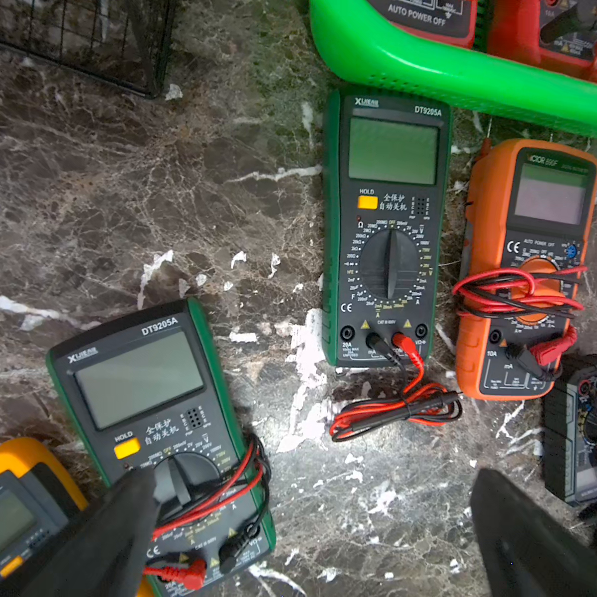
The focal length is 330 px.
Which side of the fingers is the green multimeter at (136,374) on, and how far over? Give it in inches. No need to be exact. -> 4 inches left.
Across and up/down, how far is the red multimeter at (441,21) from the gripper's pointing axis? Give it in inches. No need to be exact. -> 3 inches right, then 5 inches up.
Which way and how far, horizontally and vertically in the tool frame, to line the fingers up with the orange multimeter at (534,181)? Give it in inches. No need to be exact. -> 6 inches right, then 2 inches up.
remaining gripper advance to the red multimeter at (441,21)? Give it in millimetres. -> 176 millimetres.
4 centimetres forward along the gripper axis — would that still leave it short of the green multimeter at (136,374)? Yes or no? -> Yes.
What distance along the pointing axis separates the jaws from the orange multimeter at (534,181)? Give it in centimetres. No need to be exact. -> 17 centimetres.
